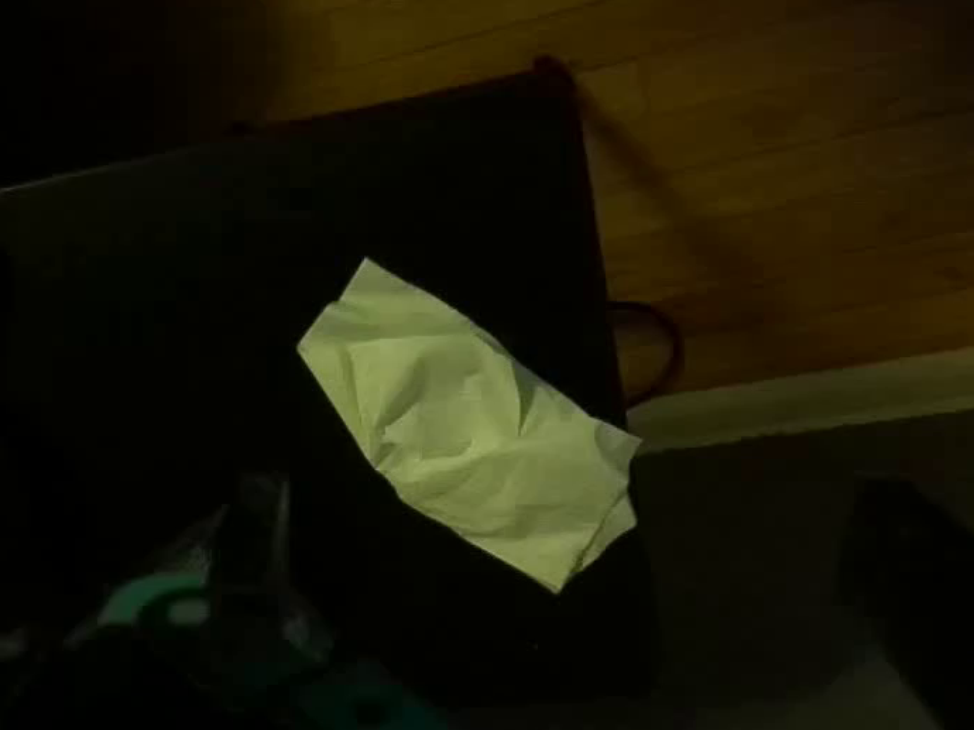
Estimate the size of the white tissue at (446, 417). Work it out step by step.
True span ≈ 21.9 cm
Opposite edges: (314, 323), (614, 537)
Apparent span = √((614 − 314)² + (537 − 323)²) = 369 px
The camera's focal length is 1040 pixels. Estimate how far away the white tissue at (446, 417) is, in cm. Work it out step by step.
Distance from the camera = focal length × true span / apparent span = 1040 × 21.9 / 369 = 61.7 cm
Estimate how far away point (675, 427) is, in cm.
125.6
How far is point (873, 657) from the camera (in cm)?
83.9
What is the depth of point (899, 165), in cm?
111.9
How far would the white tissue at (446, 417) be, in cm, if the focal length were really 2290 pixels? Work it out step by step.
Distance from the camera = focal length × true span / apparent span = 2290 × 21.9 / 369 = 135.9 cm
